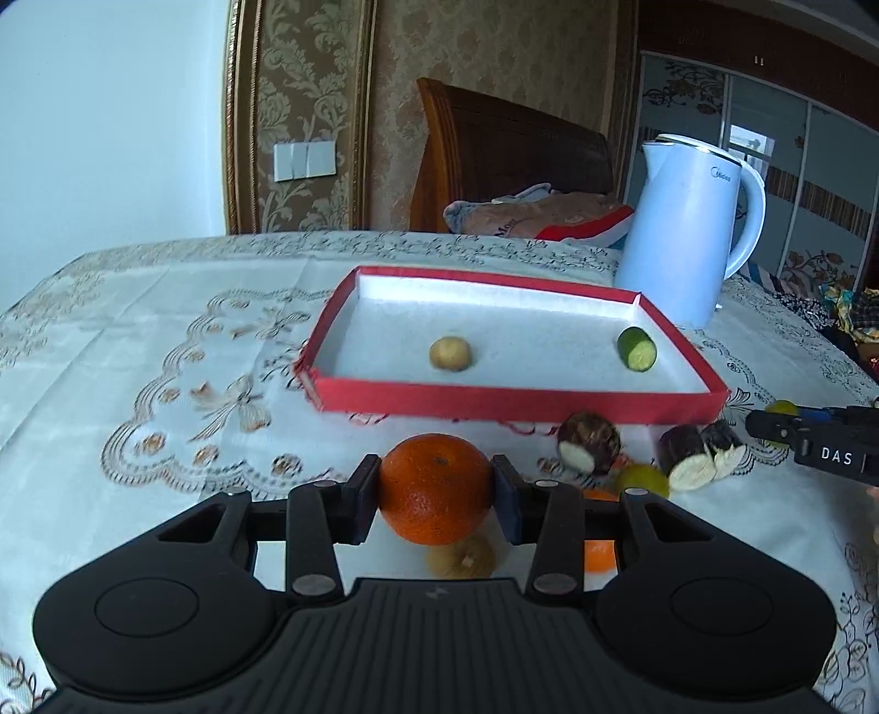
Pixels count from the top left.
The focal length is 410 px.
Does the small tan round fruit near (450, 353) measure wider than 1cm across?
yes

Which object has the greater depth, the small tan round fruit near (450, 353) or the shallow red-rimmed tray?
I'd go with the shallow red-rimmed tray.

Along the viewing direction, how far away is the wooden headboard?
The camera is 130.7cm from the wooden headboard.

